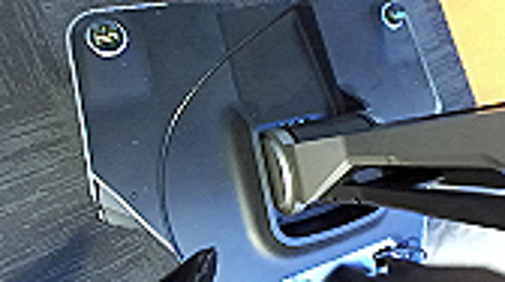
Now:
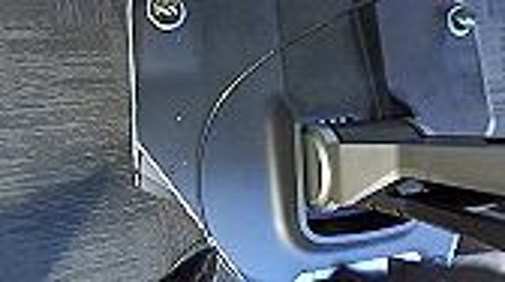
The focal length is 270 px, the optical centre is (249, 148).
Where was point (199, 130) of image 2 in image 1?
[157, 151]
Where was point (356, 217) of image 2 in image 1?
[328, 214]
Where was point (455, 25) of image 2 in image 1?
[389, 20]
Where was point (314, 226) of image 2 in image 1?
[287, 230]
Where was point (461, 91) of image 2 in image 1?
[405, 79]
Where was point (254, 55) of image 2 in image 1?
[203, 68]
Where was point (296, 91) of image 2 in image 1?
[251, 100]
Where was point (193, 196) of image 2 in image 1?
[160, 220]
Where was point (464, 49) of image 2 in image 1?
[401, 40]
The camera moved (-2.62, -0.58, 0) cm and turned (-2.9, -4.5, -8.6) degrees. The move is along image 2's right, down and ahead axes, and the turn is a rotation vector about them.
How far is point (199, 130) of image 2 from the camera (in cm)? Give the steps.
Match in image 1: (157, 151)
Lens distortion: small
Without the rotation = (157, 151) rotated by (2.9, 4.5, 8.6) degrees = (181, 126)
Shift in x = 181 - 199 = -18 px
Pixels from centre = 181 - 249 = -68 px
Depth = (focal length * move right - pixels from centre * move ahead) / shift = (270 * (-2.62) - (-68) * 0) / (-18) = (-707.4 - 0) / (-18) = -707.4 / (-18) = 39.3 cm
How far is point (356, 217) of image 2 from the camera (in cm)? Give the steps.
Match in image 1: (328, 214)
Lens distortion: small
Without the rotation = (328, 214) rotated by (2.9, 4.5, 8.6) degrees = (340, 214)
Shift in x = 340 - 356 = -16 px
Pixels from centre = 340 - 249 = 91 px
Depth = (focal length * move right - pixels from centre * move ahead) / shift = (270 * (-2.62) - 91 * 0) / (-16) = (-707.4 - 0) / (-16) = -707.4 / (-16) = 44.2 cm
